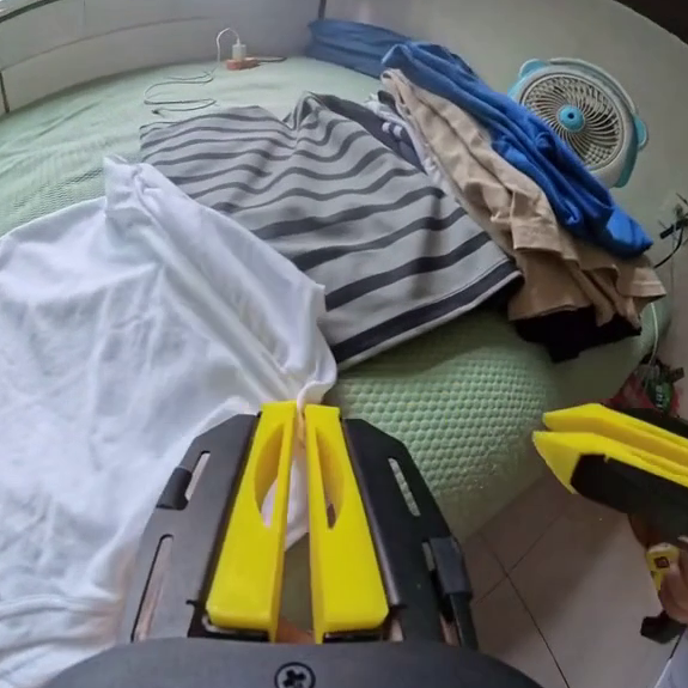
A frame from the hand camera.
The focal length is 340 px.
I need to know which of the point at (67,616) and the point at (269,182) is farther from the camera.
The point at (269,182)
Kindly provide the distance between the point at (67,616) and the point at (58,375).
Approximately 17.2 centimetres
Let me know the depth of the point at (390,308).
Approximately 25.3 centimetres
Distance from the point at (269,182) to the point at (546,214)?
Approximately 24.7 centimetres
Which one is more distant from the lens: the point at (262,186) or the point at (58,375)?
The point at (262,186)
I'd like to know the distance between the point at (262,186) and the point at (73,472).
Approximately 28.7 centimetres
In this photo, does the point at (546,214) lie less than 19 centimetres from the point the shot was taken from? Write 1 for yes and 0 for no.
0
